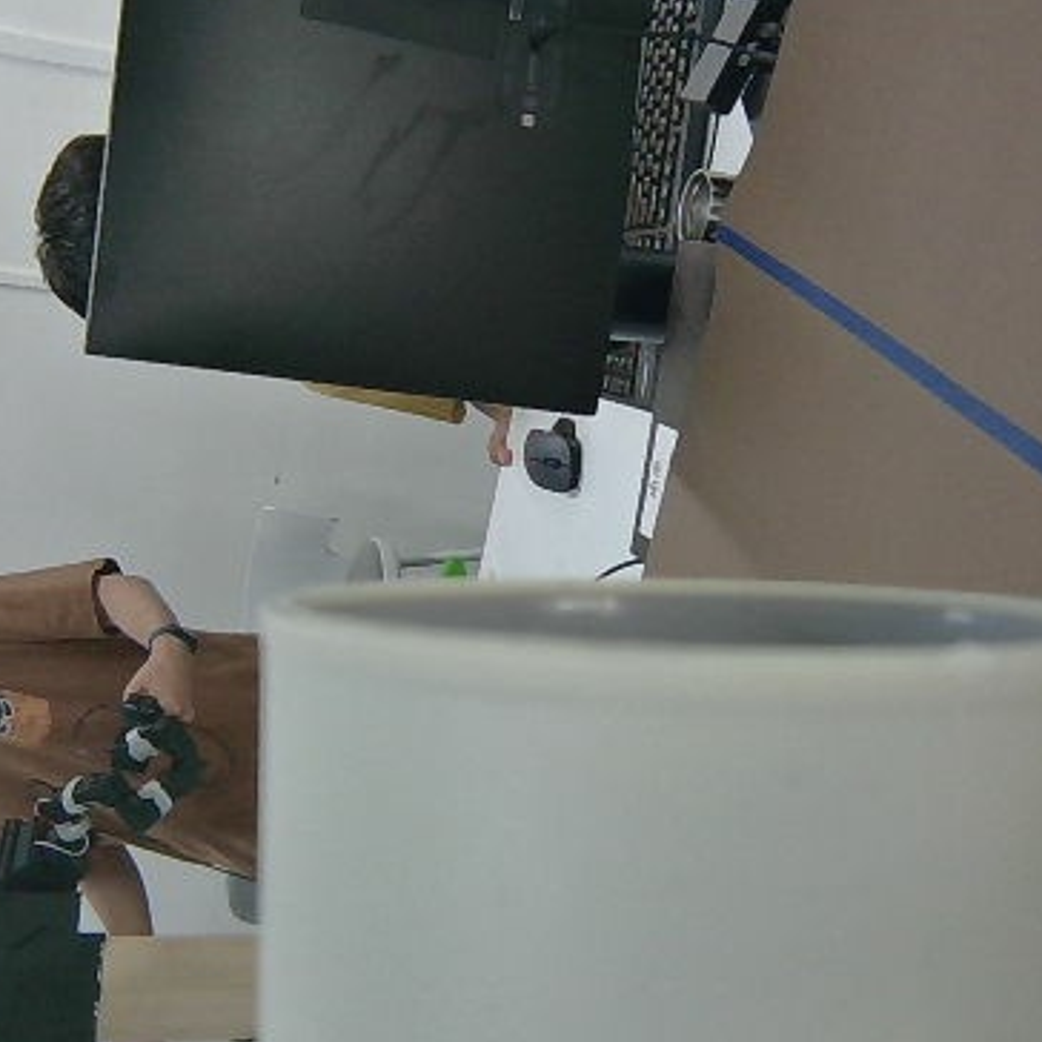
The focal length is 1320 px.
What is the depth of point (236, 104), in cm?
76.2
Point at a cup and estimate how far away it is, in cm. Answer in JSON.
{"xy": [694, 874], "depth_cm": 12.2}
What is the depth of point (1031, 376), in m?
0.495
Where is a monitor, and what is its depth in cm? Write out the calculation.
Location: (382, 72)
Edge pixels: (120, 43), (634, 102)
Apparent size = √((634 - 120)² + (102 - 43)²) = 517 px
Physical size ≈ 31.4 cm
Depth = focal length · physical size / apparent size = 1320 · 31.4 / 517 = 80.2 cm
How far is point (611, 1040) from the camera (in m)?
0.122
